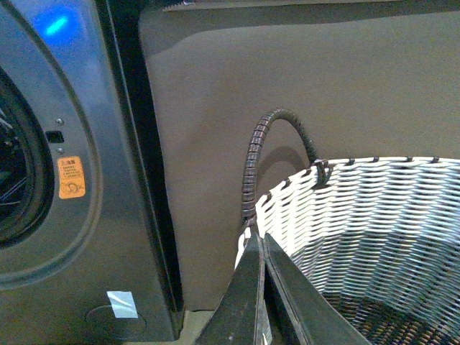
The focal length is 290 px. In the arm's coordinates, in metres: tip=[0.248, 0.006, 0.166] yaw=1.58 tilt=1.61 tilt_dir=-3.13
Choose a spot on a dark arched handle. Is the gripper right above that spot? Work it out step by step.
Dark arched handle: pixel (254, 154)
Where the gripper would land: (252, 240)
Offset right in the image ~ 0.010 m
Offset up in the image ~ 0.131 m
Image right, in the arm's axes = (cos(yaw), sin(yaw)) = (cos(1.58), sin(1.58)) = (-0.009, 1.000)
Image up, in the arm's axes = (-sin(yaw), cos(yaw)) = (-1.000, -0.009)
Move = offset right * image right + offset up * image up = 0.010 * (-0.009, 1.000) + 0.131 * (-1.000, -0.009) = (-0.131, 0.009) m
Goal = tip + move = (0.248, 0.006) + (-0.131, 0.009) = (0.117, 0.015) m
Distance to move = sqrt((-0.131)**2 + 0.009**2) = 0.131 m
Lined up (within 0.02 m)? 0.131 >= 0.02, so no
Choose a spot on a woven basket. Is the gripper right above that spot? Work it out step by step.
Woven basket: pixel (374, 216)
Where the gripper would land: (252, 240)
Offset right in the image ~ 0.177 m
Offset up in the image ~ 0.229 m
Image right, in the arm's axes = (cos(yaw), sin(yaw)) = (cos(1.58), sin(1.58)) = (-0.009, 1.000)
Image up, in the arm's axes = (-sin(yaw), cos(yaw)) = (-1.000, -0.009)
Move = offset right * image right + offset up * image up = 0.177 * (-0.009, 1.000) + 0.229 * (-1.000, -0.009) = (-0.231, 0.175) m
Goal = tip + move = (0.248, 0.006) + (-0.231, 0.175) = (0.017, 0.181) m
Distance to move = sqrt((-0.231)**2 + 0.175**2) = 0.290 m
Lined up (within 0.02 m)? 0.290 >= 0.02, so no
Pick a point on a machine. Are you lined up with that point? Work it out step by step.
Machine: pixel (80, 238)
Where the gripper would land: (252, 240)
Offset right in the image ~ -0.224 m
Offset up in the image ~ 0.230 m
Image right, in the arm's axes = (cos(yaw), sin(yaw)) = (cos(1.58), sin(1.58)) = (-0.009, 1.000)
Image up, in the arm's axes = (-sin(yaw), cos(yaw)) = (-1.000, -0.009)
Move = offset right * image right + offset up * image up = -0.224 * (-0.009, 1.000) + 0.230 * (-1.000, -0.009) = (-0.228, -0.226) m
Goal = tip + move = (0.248, 0.006) + (-0.228, -0.226) = (0.020, -0.220) m
Distance to move = sqrt((-0.228)**2 + (-0.226)**2) = 0.321 m
Lined up (within 0.02 m)? 0.321 >= 0.02, so no
